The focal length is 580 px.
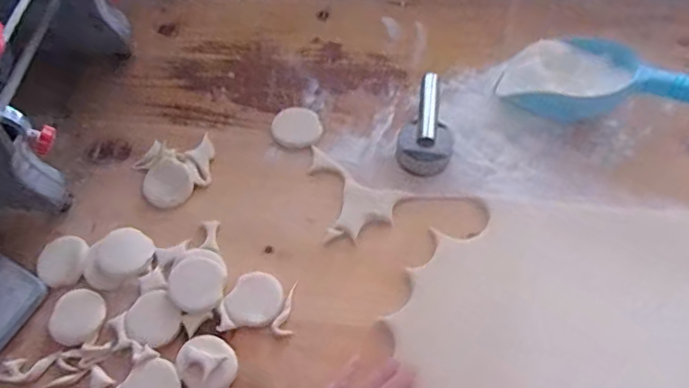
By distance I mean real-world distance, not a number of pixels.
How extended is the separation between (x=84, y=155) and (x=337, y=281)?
0.418 m

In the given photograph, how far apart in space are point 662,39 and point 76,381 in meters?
0.998

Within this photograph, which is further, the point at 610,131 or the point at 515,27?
the point at 515,27

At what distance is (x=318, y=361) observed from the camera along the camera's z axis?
68.2cm

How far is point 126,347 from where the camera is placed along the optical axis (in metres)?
0.677

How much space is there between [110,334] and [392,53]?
59.6 centimetres

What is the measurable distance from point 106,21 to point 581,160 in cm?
72.6

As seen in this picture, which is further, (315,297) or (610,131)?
(610,131)

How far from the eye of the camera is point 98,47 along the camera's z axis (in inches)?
34.73

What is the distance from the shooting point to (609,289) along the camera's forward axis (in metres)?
0.717

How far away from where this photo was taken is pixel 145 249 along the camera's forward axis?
735 mm

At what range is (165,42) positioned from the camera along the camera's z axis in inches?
37.14

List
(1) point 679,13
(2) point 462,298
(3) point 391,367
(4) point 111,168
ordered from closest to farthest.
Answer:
(3) point 391,367
(2) point 462,298
(4) point 111,168
(1) point 679,13

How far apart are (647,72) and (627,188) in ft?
0.500

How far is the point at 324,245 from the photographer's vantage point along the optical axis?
76.0cm

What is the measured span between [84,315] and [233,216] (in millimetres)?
226

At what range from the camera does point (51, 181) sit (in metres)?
0.733

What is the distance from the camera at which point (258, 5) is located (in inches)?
39.80

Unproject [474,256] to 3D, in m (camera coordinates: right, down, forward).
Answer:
(0.164, 0.080, 0.740)

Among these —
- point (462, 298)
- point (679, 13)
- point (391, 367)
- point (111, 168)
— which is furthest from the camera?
point (679, 13)

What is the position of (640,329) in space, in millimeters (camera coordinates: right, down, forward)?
(343, 158, 684)

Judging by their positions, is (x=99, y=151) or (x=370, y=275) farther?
(x=99, y=151)

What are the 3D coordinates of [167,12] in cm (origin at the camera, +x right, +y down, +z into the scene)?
(-30.3, -30.6, 97.8)
